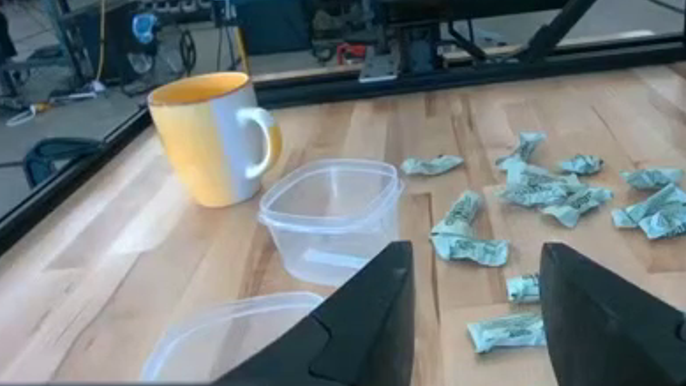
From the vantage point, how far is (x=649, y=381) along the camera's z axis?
2.39 inches

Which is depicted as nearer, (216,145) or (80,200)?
(216,145)

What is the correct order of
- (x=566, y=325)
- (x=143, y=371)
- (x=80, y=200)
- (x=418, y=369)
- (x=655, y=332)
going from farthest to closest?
(x=80, y=200) > (x=143, y=371) > (x=418, y=369) > (x=566, y=325) > (x=655, y=332)

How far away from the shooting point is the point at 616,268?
277 millimetres

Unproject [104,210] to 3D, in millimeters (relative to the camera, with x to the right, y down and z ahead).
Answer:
(-166, 12, 433)

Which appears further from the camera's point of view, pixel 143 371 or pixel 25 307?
pixel 25 307

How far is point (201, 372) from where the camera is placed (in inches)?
11.13

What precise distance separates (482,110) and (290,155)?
0.514 feet

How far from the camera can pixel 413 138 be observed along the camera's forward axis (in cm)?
43.6

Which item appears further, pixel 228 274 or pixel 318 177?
pixel 318 177

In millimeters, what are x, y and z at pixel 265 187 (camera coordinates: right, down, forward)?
(-53, -4, 418)

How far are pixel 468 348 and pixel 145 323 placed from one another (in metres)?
0.17

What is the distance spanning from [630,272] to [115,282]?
0.29 meters

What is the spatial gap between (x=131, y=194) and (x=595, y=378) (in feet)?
1.36

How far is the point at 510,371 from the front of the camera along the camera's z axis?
0.24m

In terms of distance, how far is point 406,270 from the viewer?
93 millimetres

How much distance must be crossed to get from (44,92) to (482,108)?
10.546 ft

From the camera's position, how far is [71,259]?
389mm

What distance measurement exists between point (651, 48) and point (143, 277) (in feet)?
1.50

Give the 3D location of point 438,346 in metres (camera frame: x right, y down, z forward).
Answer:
(0.045, 0.071, 0.264)

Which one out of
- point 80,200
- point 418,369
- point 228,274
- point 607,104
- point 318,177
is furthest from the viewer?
point 80,200

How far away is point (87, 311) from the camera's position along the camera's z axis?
343 mm

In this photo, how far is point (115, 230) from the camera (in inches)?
16.13
